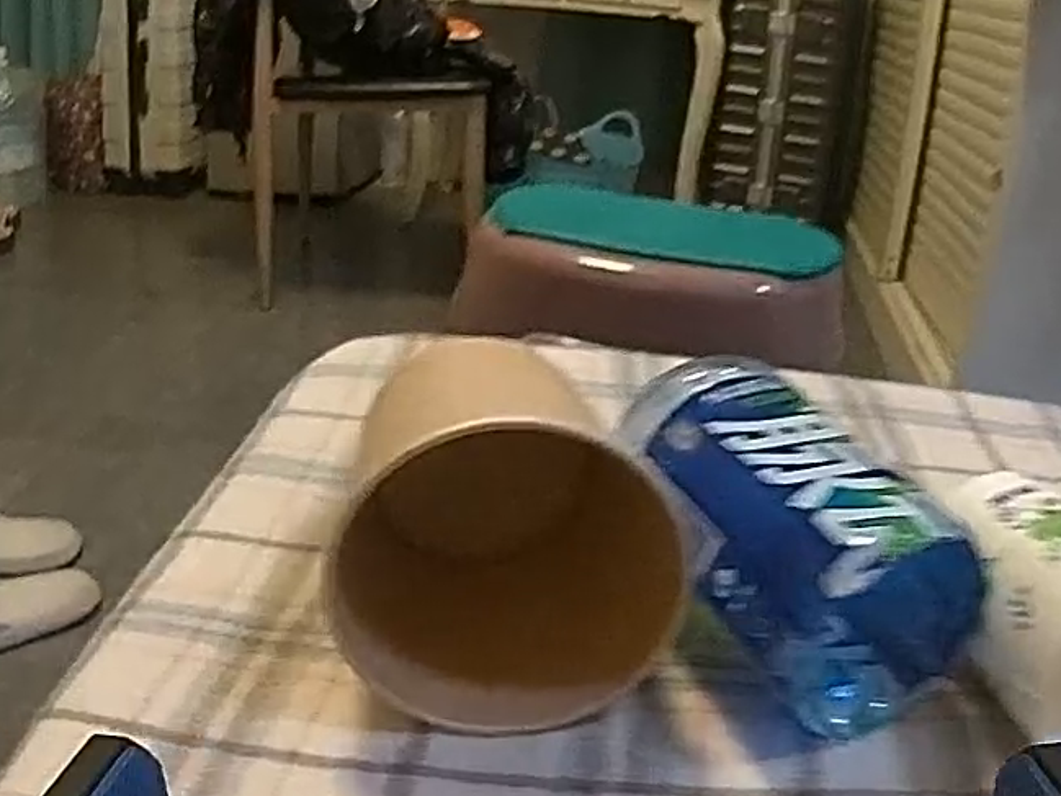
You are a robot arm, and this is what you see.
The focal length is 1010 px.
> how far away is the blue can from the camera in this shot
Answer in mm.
Close to 226 millimetres.
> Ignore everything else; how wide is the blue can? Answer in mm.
I'd say 57 millimetres.
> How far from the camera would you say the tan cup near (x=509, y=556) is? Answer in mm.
309 millimetres from the camera.
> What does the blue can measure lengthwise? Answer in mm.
Probably 116 millimetres.
